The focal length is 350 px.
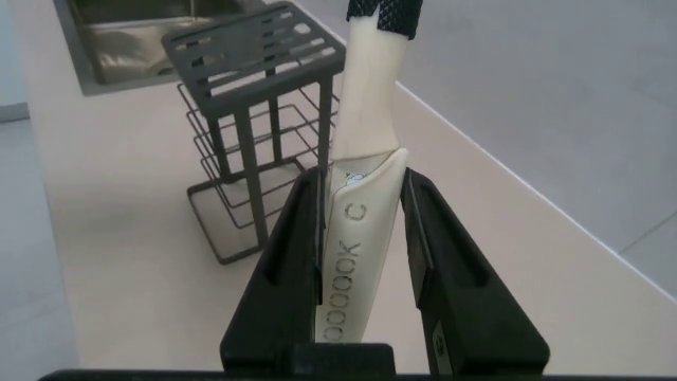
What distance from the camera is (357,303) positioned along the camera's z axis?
12.4cm

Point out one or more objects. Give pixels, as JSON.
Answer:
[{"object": "rack", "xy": [259, 64]}, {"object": "steel sink", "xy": [127, 42]}]

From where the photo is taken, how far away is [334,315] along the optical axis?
126mm

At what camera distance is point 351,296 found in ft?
0.402
